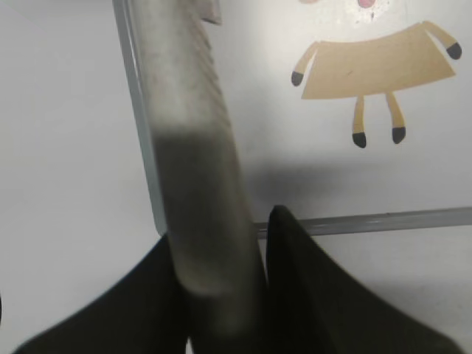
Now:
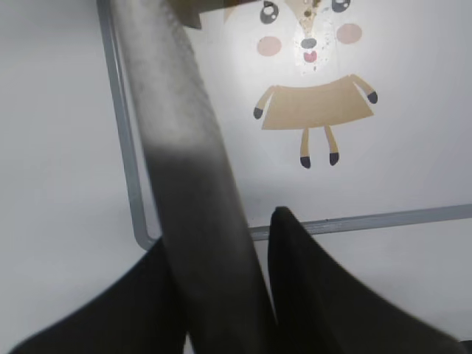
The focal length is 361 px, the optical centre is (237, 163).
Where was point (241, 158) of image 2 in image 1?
[276, 137]
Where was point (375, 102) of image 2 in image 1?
[457, 57]
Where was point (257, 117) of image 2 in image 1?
[295, 84]
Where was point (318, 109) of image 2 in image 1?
[377, 70]
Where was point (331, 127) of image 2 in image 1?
[395, 93]
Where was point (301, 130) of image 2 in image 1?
[353, 99]
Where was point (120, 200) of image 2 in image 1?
[139, 187]
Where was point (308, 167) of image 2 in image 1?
[363, 146]
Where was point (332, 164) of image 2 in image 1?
[396, 142]
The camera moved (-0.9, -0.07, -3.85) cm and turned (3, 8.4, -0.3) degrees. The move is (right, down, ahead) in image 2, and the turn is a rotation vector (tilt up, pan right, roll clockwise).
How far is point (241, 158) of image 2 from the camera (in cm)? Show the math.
Same point in image 1: (276, 137)
Lens distortion: small
With the camera's turn undone = (276, 137) rotated by (-3, -8.4, 0.3) degrees = (223, 156)
Parallax in x = 223 - 241 = -18 px
Pixels from centre = 223 - 237 = -14 px
Depth = (focal length * move right - pixels from centre * move ahead) / parallax = (361 * (-0.9) - (-14) * (-3.85)) / (-18) = (-324.9 - 53.9) / (-18) = -378.8 / (-18) = 21.0 cm
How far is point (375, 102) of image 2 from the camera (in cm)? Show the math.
Same point in image 1: (457, 57)
Lens distortion: small
With the camera's turn undone = (457, 57) rotated by (-3, -8.4, 0.3) degrees = (388, 85)
Parallax in y = 85 - 102 = -17 px
Pixels from centre = 85 - 163 = -78 px
Depth = (focal length * move down - pixels from centre * move ahead) / parallax = (361 * (-0.07) - (-78) * (-3.85)) / (-17) = (-25.27 - 300.3) / (-17) = -325.57 / (-17) = 19.2 cm
